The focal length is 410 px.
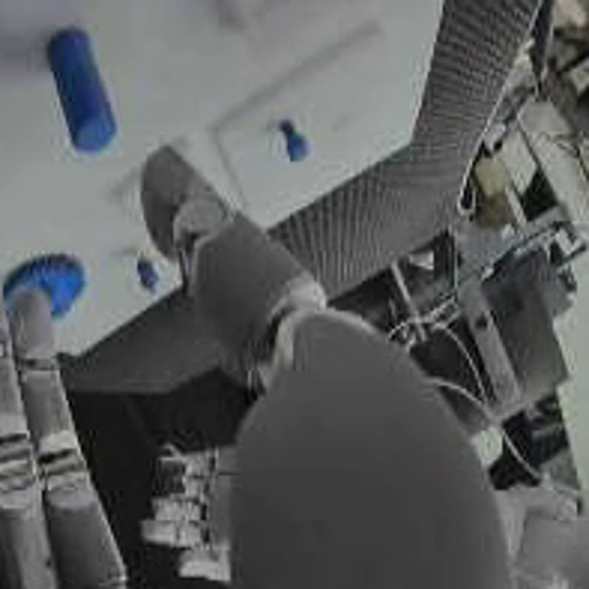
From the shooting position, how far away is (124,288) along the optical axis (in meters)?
0.330

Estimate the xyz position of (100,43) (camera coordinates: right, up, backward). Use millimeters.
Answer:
(-72, 86, -143)

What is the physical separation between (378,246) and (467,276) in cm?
82.0

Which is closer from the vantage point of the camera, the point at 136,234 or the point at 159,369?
the point at 136,234

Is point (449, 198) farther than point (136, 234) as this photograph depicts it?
Yes

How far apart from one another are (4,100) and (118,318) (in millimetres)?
266

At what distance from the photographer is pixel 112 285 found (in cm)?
31.4

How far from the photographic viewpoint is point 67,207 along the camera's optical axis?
20.8 centimetres

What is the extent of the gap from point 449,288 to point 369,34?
4.053 feet

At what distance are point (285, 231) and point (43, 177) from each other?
0.268 metres

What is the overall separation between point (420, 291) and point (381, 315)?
0.947ft

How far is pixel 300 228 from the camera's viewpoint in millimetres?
432

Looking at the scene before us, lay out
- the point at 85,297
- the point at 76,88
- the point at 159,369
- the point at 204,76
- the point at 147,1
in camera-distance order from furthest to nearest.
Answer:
1. the point at 159,369
2. the point at 85,297
3. the point at 204,76
4. the point at 147,1
5. the point at 76,88

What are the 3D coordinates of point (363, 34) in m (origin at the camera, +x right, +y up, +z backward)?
(0.048, 0.121, -0.230)

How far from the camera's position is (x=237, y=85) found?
0.695ft

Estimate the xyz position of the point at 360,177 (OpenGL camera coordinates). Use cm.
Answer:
(6.8, 9.1, -40.8)

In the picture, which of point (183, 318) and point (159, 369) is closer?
point (183, 318)

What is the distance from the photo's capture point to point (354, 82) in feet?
0.852

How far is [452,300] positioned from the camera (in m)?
1.383

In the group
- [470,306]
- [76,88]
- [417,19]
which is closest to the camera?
[76,88]

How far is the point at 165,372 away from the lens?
674 mm

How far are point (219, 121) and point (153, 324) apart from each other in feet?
0.892

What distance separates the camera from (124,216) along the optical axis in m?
0.247
